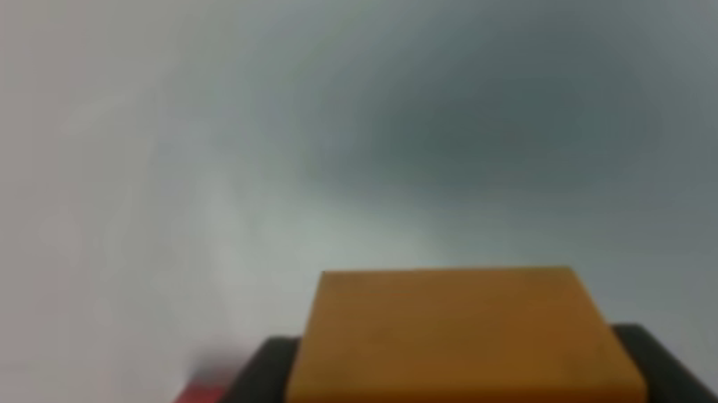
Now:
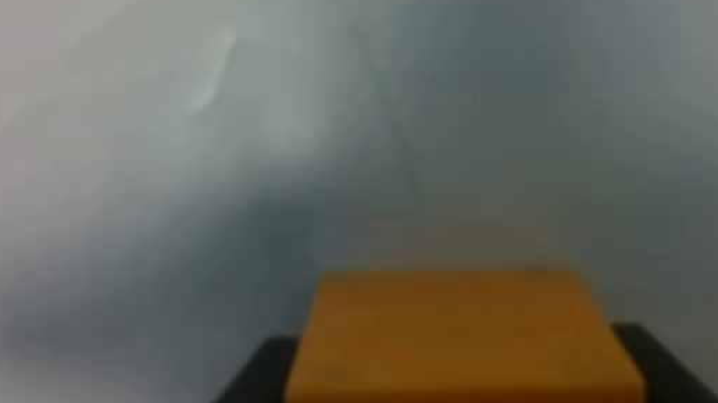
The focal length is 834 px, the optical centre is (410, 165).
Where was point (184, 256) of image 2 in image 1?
[132, 264]
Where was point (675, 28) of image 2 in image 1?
[378, 159]
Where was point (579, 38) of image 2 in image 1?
[333, 162]
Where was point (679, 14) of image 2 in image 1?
[380, 153]
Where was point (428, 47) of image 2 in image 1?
[261, 162]
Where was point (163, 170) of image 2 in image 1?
[124, 218]
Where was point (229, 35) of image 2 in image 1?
[161, 152]
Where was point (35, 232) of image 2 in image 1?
[57, 248]
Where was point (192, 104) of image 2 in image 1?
[141, 186]
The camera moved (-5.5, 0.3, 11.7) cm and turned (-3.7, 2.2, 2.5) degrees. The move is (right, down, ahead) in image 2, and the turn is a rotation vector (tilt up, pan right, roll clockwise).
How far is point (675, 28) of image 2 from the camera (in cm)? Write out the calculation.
In image 1: (378, 159)
Lens distortion: small
Without the rotation = (378, 159) rotated by (3.7, -2.2, -2.5) degrees = (344, 107)
Disparity in x = 344 - 675 = -331 px
Pixels from centre = 344 - 410 = -66 px
Depth = (focal length * move right - pixels from centre * move ahead) / disparity = (834 * (-5.5) - (-66) * 11.7) / (-331) = (-4587 - (-772.2)) / (-331) = -3814.8 / (-331) = 11.5 cm
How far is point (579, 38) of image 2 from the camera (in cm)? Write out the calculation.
In image 1: (333, 162)
Lens distortion: small
Without the rotation = (333, 162) rotated by (3.7, -2.2, -2.5) degrees = (299, 112)
Disparity in x = 299 - 579 = -280 px
Pixels from centre = 299 - 410 = -111 px
Depth = (focal length * move right - pixels from centre * move ahead) / disparity = (834 * (-5.5) - (-111) * 11.7) / (-280) = (-4587 - (-1298.7)) / (-280) = -3288.3 / (-280) = 11.7 cm
